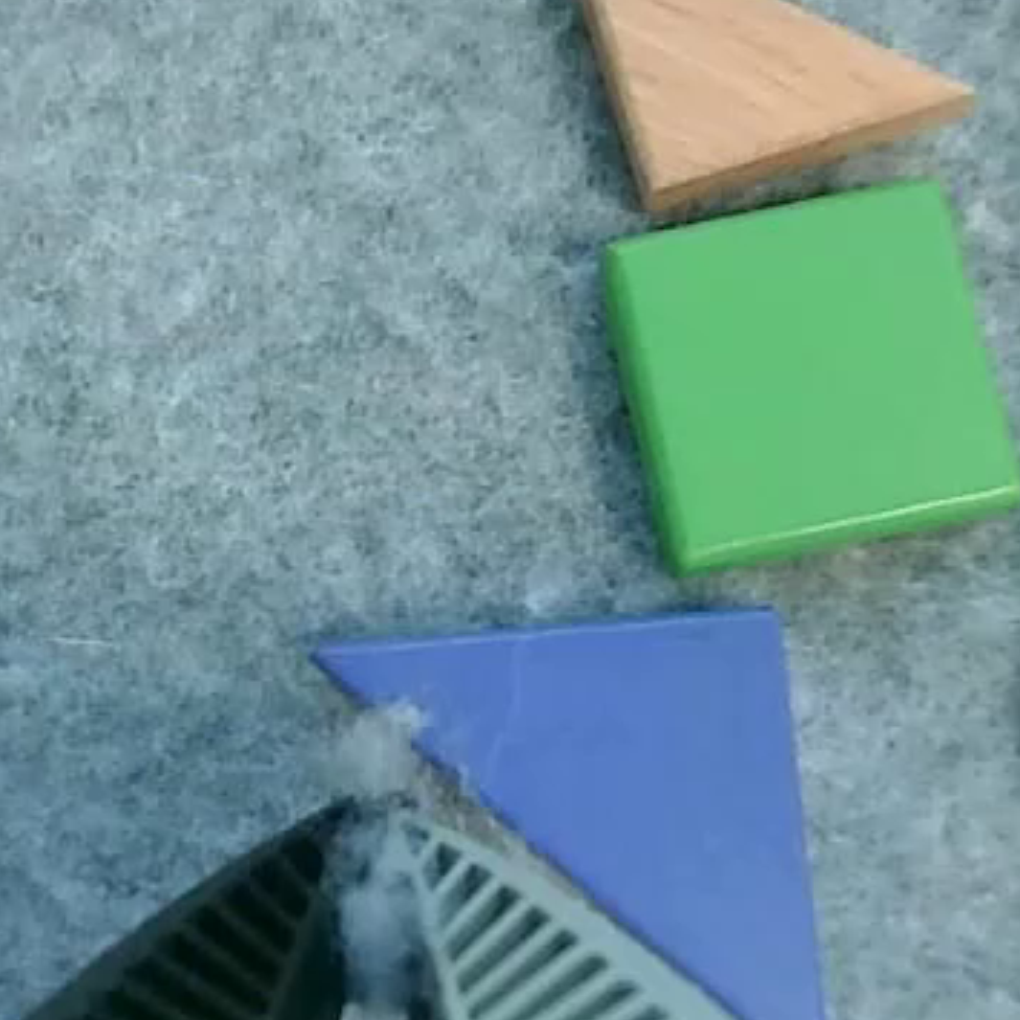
For the dark blue triangle at column 627, row 739 to end up at the green square, does it shift right or left?

Right

To drag the tan triangle at column 736, row 90 across to the dark blue triangle at column 627, row 739, does it go up or down in the image?

Down

Is the green square over 17 mm wide?

Yes

In the image, does the green square appear up or down from the tan triangle at column 736, row 90?

Down

Toward which side of the image, left or right, must the tan triangle at column 736, row 90 move to be horizontally centred?

Left

